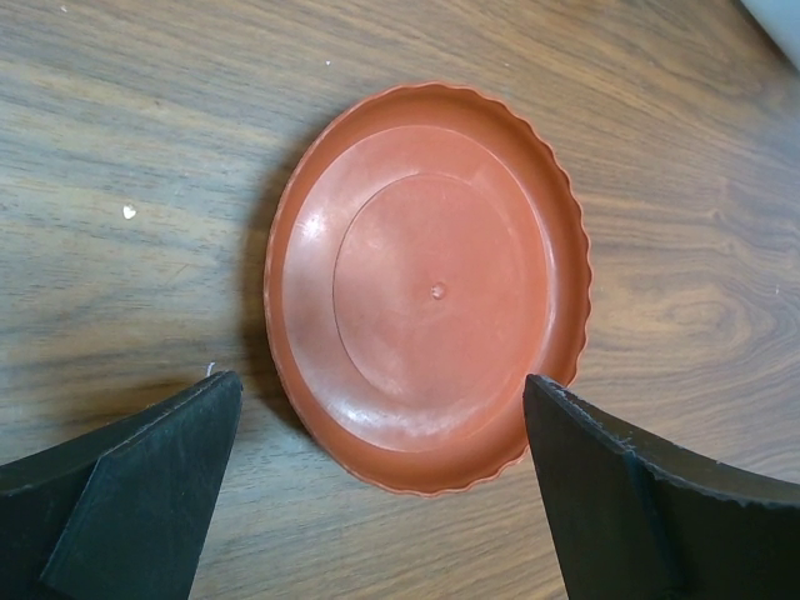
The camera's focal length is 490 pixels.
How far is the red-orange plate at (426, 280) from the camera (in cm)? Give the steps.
Real size ≈ 17.0 cm
Edge pixels: (427, 84), (427, 494)
Size in the image = 494 − 84 = 410 px
Distance = focal length × real size / size in the image = 490 × 17.0 / 410 = 20.3 cm
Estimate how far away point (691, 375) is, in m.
0.357
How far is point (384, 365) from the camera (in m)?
0.210
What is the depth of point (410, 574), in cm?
22.2
